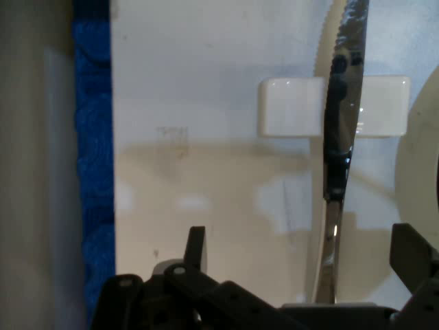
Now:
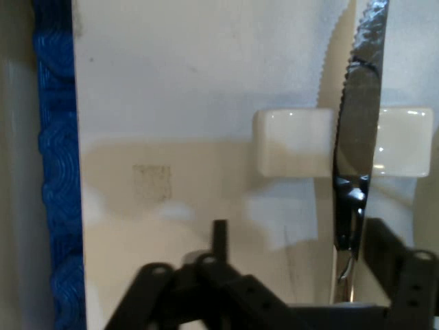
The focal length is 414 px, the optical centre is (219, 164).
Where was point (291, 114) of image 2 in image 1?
[288, 82]
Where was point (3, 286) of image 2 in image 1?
[39, 253]
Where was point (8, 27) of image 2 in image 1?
[48, 18]
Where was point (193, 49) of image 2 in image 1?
[209, 27]
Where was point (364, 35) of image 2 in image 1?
[350, 13]
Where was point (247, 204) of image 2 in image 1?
[253, 161]
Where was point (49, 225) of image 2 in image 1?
[82, 197]
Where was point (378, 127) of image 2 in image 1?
[363, 93]
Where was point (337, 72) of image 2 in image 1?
[331, 48]
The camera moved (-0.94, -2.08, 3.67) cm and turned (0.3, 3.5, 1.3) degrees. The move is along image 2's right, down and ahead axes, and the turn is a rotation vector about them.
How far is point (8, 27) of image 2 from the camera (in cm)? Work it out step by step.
Match in image 1: (48, 18)
Lens distortion: small
Corrected for the turn = (48, 18) rotated by (-0.3, -3.5, -1.3) degrees = (15, 21)
Disparity in x = 15 - 8 = 7 px, too small to triangulate
Depth by eye ≈ 51.1 cm
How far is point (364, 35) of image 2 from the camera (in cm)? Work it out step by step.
Match in image 1: (350, 13)
Lens distortion: small
Corrected for the turn = (350, 13) rotated by (-0.3, -3.5, -1.3) degrees = (319, 15)
Disparity in x = 319 - 364 = -45 px
Pixels from centre = 319 - 219 = 100 px
Depth = (focal length · move right - pixels from centre · move ahead) / disparity = (414 · (-0.94) - 100 · 3.67) / (-45) = (-389.16 - 367) / (-45) = -756.16 / (-45) = 16.8 cm
